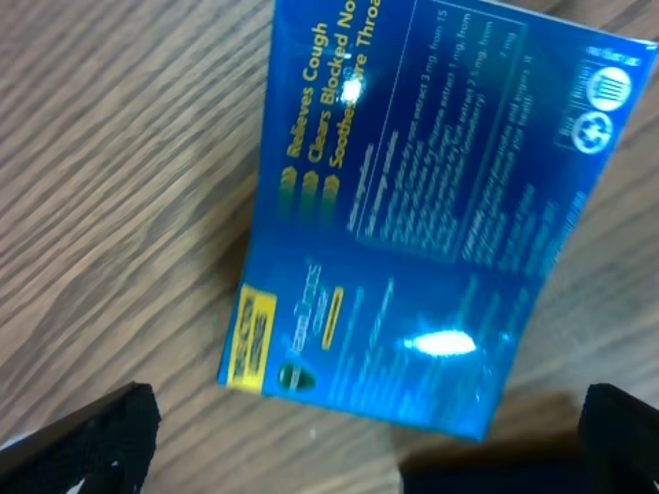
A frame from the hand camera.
Need the closer of the point at (492, 190) and the point at (582, 229) to the camera.
point at (492, 190)
Camera distance of the point at (562, 391)? (in inches) Just the number.
6.0
Need depth of the point at (415, 404) from the camera. (in inches) Just the number.
4.9
The point at (582, 229) to the point at (562, 391), how far? (in inches) Just the number.
2.4
